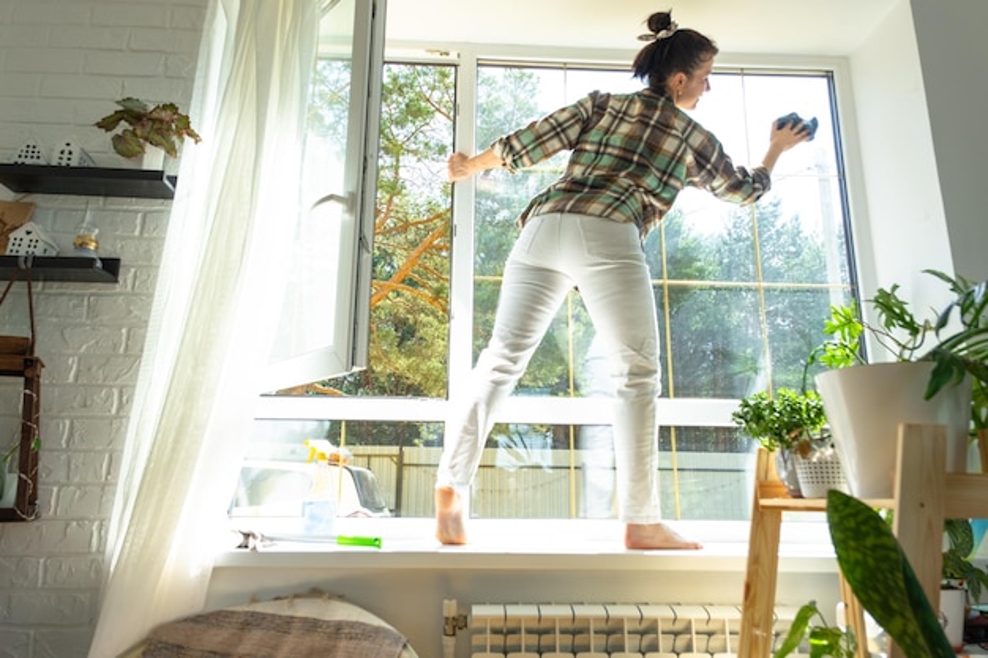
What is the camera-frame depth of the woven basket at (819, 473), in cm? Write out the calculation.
Edges: (813, 451), (825, 497)
True size parallel to the image plane ≈ 9.4 cm
Size in the image = √((825 − 813)² + (497 − 451)²) = 48 px
Focal length ≈ 720 px
Depth = focal length × true size ÷ size in the image = 720 × 9.4 ÷ 48 = 141.0 cm
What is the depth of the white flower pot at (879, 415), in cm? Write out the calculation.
Edges: (816, 389), (971, 389)
True size parallel to the image plane ≈ 21.8 cm
Size in the image = 971 − 816 = 155 px
Depth = focal length × true size ÷ size in the image = 720 × 21.8 ÷ 155 = 101.3 cm
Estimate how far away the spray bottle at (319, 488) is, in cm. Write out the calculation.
Edges: (324, 440), (317, 537)
True size parallel to the image plane ≈ 26.5 cm
Size in the image = √((324 − 317)² + (537 − 440)²) = 97 px
Depth = focal length × true size ÷ size in the image = 720 × 26.5 ÷ 97 = 196.7 cm
